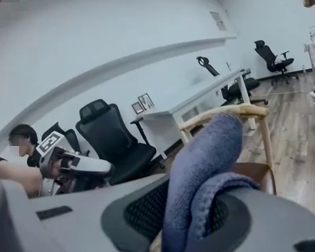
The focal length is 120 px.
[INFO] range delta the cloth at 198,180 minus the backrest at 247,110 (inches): -9.7
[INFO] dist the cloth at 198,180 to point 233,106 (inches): 16.6
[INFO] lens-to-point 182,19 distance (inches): 64.7
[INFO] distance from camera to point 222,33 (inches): 81.2
